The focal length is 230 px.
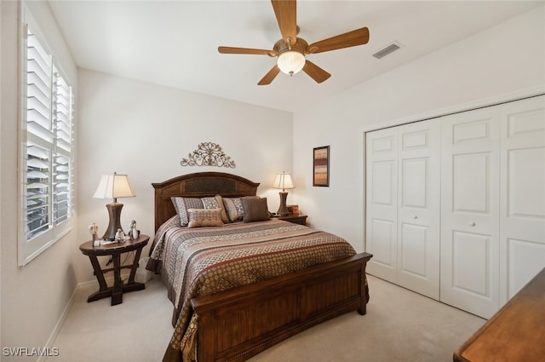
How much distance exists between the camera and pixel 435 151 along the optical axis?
257cm

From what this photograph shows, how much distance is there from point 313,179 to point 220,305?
117 inches

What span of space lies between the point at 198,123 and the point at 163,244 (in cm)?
191

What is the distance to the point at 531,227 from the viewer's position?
195cm

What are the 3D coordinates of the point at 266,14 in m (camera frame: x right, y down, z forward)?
(-0.05, -1.42, 1.93)

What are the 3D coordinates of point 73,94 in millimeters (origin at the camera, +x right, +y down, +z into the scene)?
(-2260, -987, 2570)

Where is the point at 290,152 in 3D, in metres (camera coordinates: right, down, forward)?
(0.38, -0.58, 4.64)

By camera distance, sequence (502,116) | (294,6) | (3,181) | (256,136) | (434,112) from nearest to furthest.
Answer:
(3,181) < (294,6) < (502,116) < (434,112) < (256,136)

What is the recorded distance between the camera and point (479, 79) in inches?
87.6

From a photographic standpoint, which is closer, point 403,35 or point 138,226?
point 403,35

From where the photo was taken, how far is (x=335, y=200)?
3.73m

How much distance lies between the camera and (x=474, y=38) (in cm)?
224

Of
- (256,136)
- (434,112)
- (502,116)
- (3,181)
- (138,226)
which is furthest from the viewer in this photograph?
(256,136)

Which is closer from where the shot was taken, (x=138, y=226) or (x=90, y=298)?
(x=90, y=298)

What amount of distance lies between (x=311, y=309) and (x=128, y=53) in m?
3.27

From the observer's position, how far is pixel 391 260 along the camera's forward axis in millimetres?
3004

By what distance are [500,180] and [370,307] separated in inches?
69.3

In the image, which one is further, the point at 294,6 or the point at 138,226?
the point at 138,226

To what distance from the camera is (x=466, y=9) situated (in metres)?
1.92

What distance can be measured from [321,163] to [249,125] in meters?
1.49

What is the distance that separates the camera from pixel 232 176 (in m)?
3.85

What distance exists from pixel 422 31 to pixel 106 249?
3.86 m

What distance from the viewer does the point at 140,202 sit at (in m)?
3.16
